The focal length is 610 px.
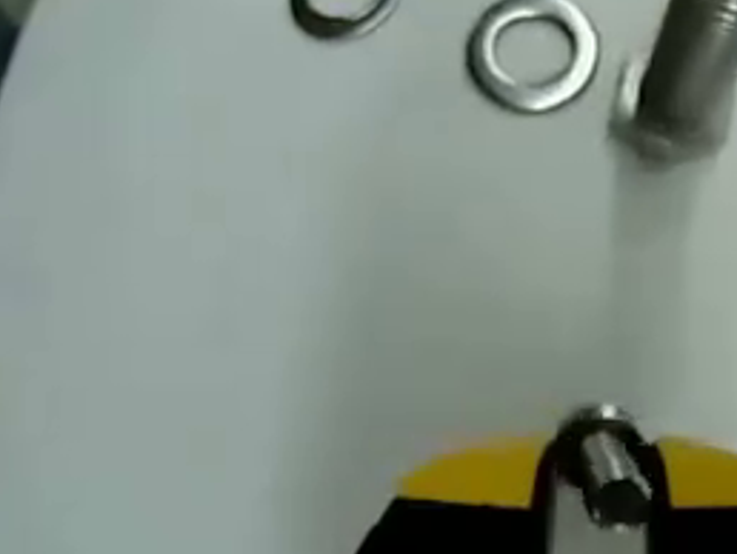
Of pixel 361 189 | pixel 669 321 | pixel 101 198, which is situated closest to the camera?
pixel 669 321

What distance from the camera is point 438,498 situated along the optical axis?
8.8 cm

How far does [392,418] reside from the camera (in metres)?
0.147

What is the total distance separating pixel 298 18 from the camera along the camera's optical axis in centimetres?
17.0

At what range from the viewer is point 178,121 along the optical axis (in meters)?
0.178

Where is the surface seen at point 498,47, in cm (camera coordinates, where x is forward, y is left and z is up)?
(15.2, -3.3, 6.2)

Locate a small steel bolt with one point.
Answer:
[612, 469]

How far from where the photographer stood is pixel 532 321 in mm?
140

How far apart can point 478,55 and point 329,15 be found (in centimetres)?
4.8

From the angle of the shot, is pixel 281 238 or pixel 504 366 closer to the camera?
pixel 504 366

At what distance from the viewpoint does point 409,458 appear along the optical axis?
14.4cm

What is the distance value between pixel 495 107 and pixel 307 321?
74mm

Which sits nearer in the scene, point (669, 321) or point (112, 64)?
point (669, 321)

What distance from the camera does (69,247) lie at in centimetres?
18.5

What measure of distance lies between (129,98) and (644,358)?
173mm

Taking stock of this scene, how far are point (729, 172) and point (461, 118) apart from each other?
71mm

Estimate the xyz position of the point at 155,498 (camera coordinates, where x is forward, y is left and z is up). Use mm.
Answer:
(164, 67, -65)

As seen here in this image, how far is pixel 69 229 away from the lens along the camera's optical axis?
186mm
